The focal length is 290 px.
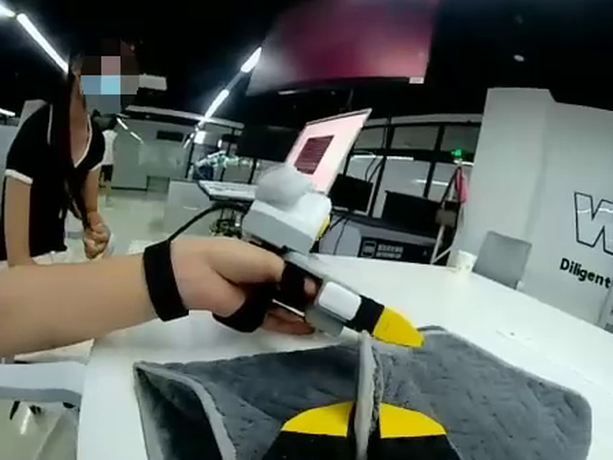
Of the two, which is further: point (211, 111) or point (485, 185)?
point (211, 111)

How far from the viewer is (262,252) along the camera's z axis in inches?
9.19

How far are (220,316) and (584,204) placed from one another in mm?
2858

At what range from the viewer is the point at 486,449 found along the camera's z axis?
0.128 m

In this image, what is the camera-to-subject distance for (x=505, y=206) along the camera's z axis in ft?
7.117

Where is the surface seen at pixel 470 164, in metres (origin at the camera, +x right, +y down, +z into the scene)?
(1.967, -0.873, 3.120)

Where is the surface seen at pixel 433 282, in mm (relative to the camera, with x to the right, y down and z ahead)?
(327, 133, 692)

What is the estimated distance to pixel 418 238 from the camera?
2.605 meters

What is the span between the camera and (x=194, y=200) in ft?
12.354

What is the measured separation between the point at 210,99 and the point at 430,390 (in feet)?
19.617

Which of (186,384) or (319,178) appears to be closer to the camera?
(186,384)

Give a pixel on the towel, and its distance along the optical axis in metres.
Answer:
(476,403), 0.186 metres

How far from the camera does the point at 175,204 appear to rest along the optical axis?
3700 mm

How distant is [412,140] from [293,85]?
150.67 inches

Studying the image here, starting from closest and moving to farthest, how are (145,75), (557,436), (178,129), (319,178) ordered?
(557,436) → (319,178) → (145,75) → (178,129)

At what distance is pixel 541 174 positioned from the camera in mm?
1956

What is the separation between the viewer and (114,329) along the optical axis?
19.2cm

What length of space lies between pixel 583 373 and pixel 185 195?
410.2cm
